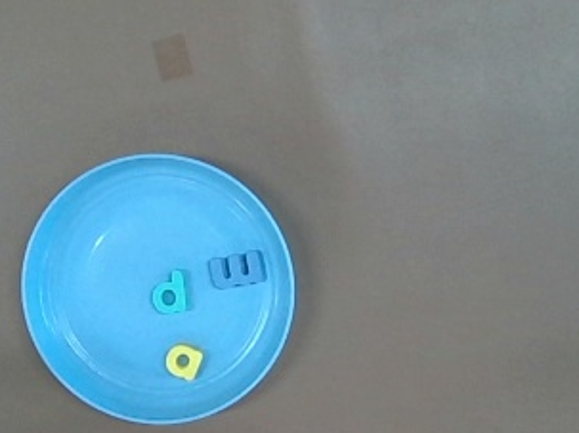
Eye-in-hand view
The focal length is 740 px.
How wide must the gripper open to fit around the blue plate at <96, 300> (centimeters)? 19.7 cm
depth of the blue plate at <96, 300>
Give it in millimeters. 555 mm
